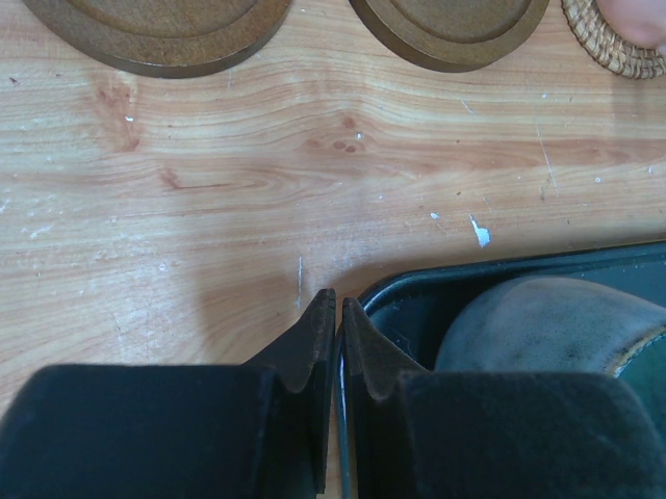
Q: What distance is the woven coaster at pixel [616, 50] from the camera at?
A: Around 21.3 cm.
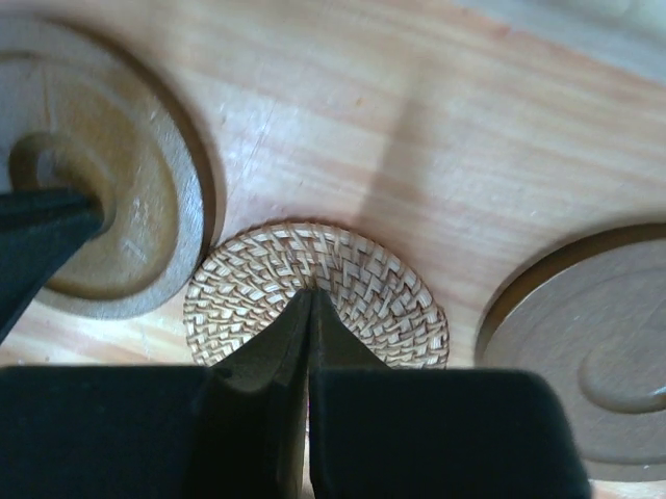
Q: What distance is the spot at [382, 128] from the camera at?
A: Around 12.6 cm.
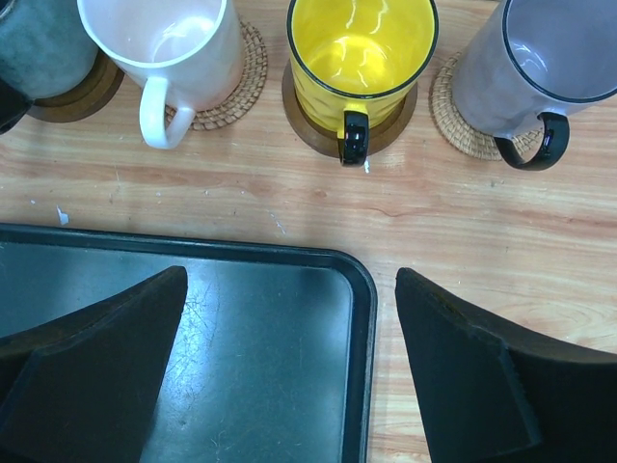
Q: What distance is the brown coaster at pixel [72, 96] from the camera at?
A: Around 29.8 cm.
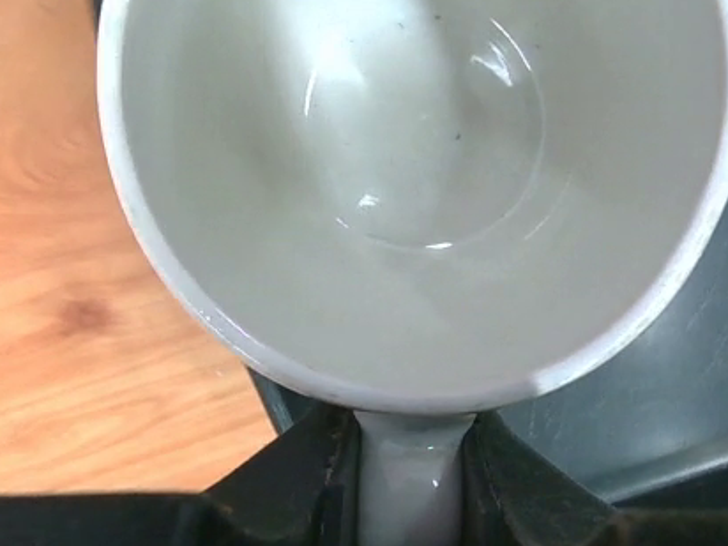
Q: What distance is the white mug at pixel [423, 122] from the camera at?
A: Around 14.8 cm.
